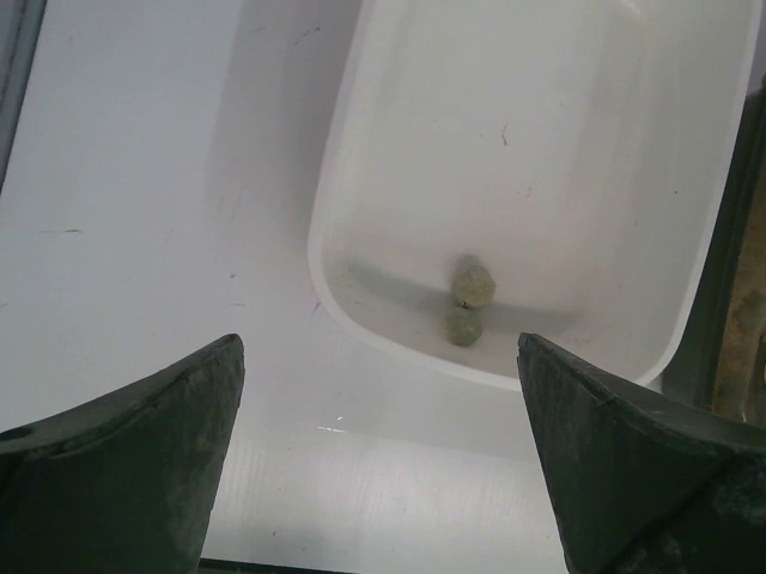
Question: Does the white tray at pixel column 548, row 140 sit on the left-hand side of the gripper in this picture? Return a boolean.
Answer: False

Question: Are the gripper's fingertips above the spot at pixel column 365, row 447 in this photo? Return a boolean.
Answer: True.

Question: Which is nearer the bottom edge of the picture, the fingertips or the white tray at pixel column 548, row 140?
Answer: The fingertips.

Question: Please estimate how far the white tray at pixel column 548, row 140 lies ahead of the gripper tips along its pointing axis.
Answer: 25.9 cm.

